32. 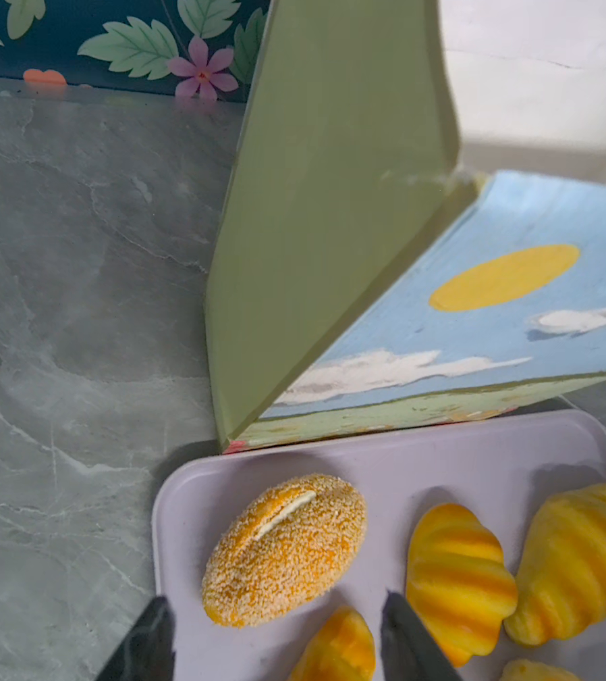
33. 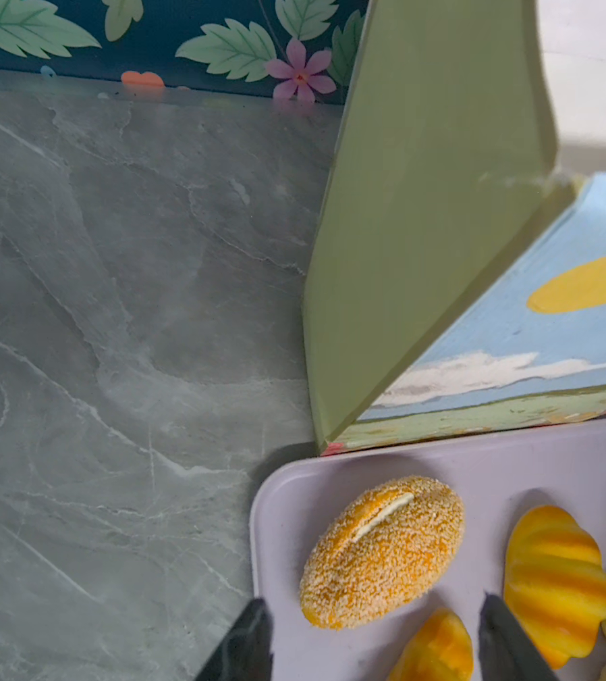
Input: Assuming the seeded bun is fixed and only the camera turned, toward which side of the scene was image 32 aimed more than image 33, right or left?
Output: Right
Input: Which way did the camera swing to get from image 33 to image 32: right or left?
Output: Right
